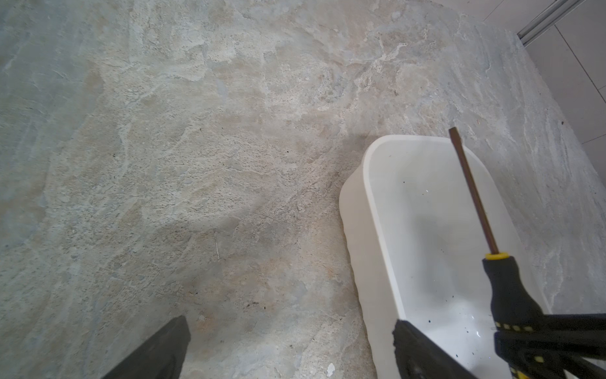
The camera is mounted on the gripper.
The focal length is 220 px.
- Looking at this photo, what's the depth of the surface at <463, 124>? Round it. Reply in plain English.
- It's about 0.37 meters away.
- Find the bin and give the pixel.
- <368, 183>
